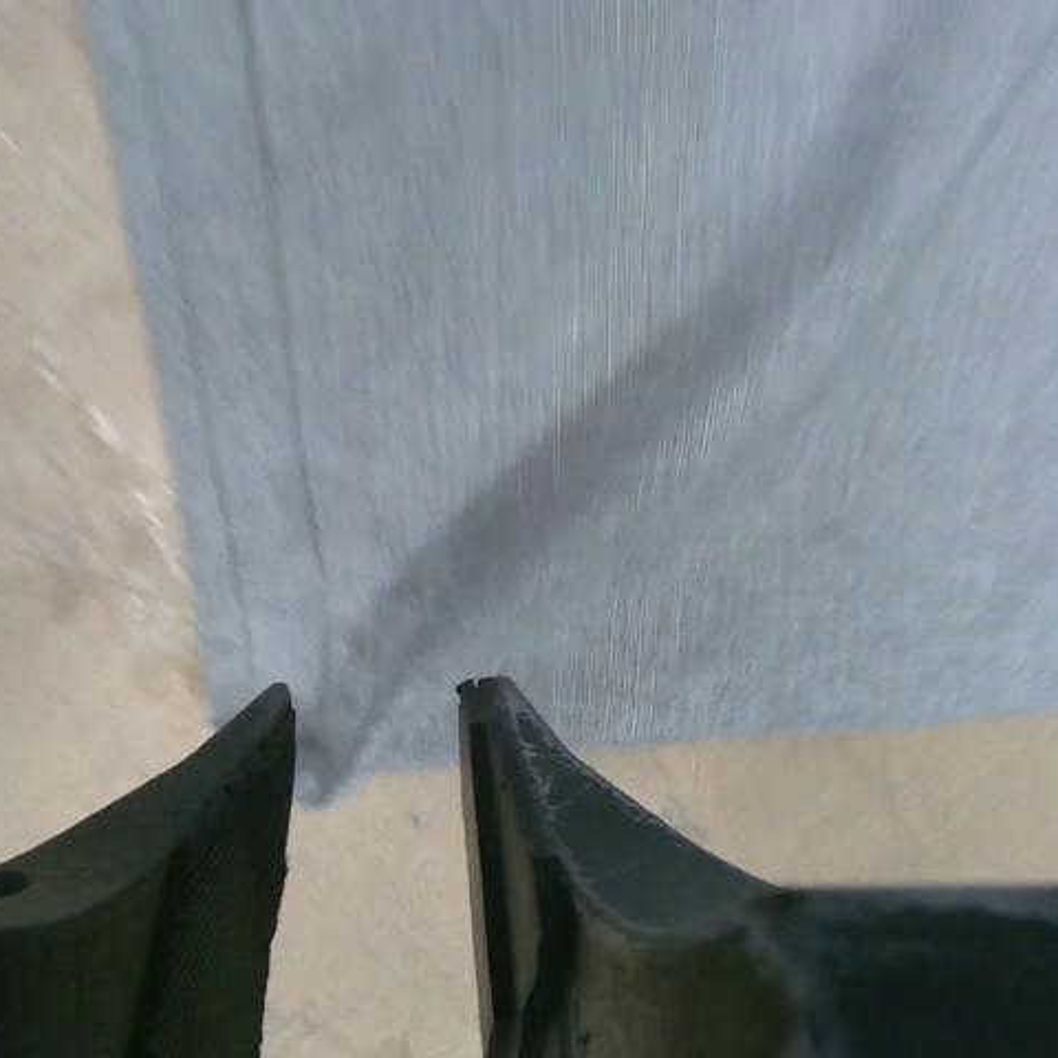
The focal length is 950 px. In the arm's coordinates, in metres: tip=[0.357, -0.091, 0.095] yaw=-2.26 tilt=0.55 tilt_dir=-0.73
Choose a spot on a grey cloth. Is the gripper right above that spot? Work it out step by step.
Grey cloth: pixel (754, 340)
Going straight down, the gripper lands at: (399, 556)
Gap right in the picture: about 0.078 m
Gap up in the picture: about 0.050 m
Picture right, in the arm's axes = (cos(yaw), sin(yaw)) = (cos(-2.26), sin(-2.26)) = (-0.636, -0.772)
Picture up, in the arm's axes = (-sin(yaw), cos(yaw)) = (0.772, -0.636)
Move = gap right * picture right + gap up * picture up = 0.078 * (-0.636, -0.772) + 0.050 * (0.772, -0.636) = (-0.011, -0.092) m
Target = tip + move = (0.357, -0.091) + (-0.011, -0.092) = (0.346, -0.183) m
Distance to move = sqrt((-0.011)^2 + (-0.092)^2) = 0.093 m
Lined up (within 0.02 m)? 0.093 >= 0.02, so no
